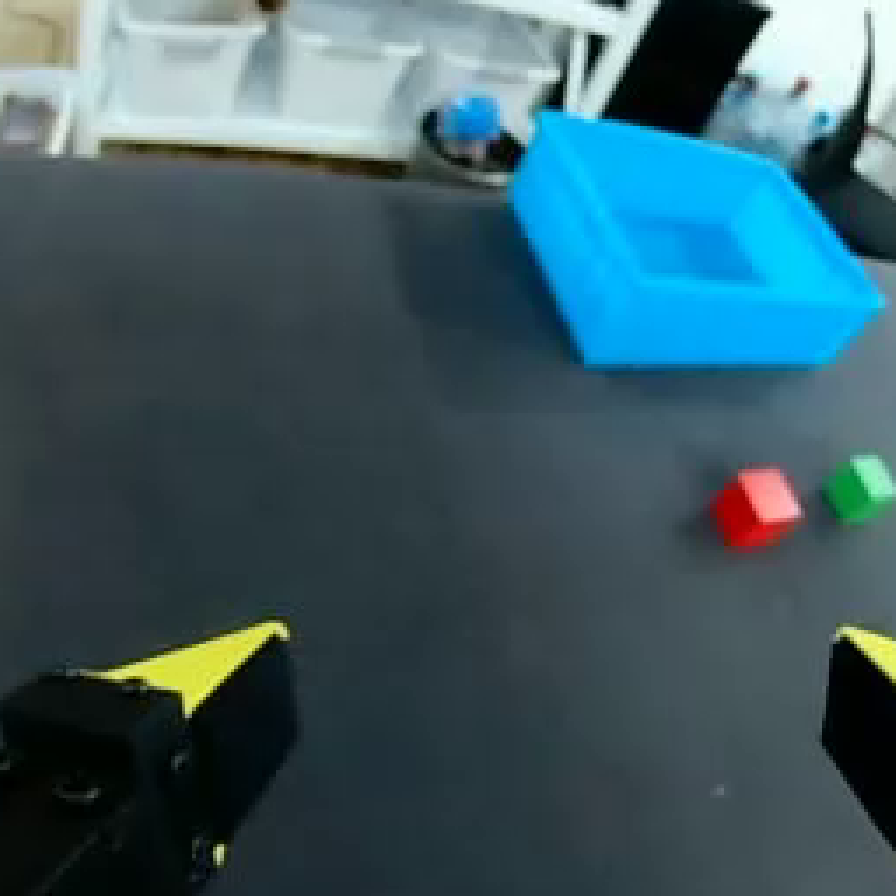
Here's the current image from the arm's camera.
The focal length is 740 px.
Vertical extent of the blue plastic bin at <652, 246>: 6.9 cm
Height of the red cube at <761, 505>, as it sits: 3.0 cm
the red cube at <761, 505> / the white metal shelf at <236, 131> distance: 141.6 cm
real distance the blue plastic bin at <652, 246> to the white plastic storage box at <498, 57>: 127.2 cm
